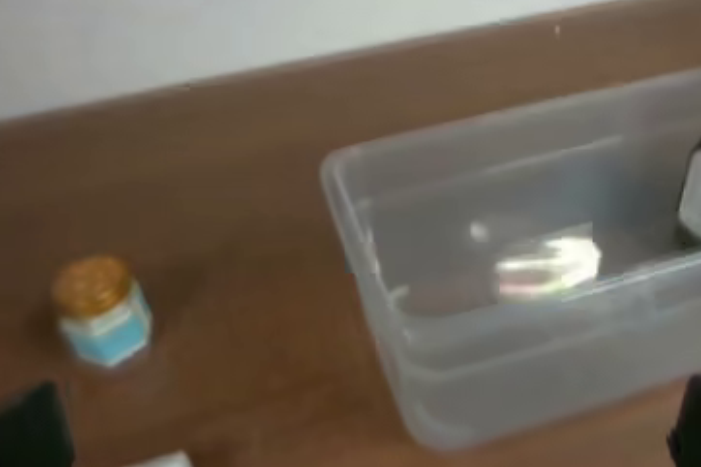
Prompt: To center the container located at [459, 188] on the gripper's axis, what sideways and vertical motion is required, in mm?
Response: Right: 47 millimetres and down: 86 millimetres.

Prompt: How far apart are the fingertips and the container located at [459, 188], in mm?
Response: 272 millimetres.

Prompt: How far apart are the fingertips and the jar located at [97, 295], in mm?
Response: 276 millimetres.

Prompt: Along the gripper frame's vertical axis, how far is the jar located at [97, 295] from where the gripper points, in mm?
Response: Down: 122 millimetres.

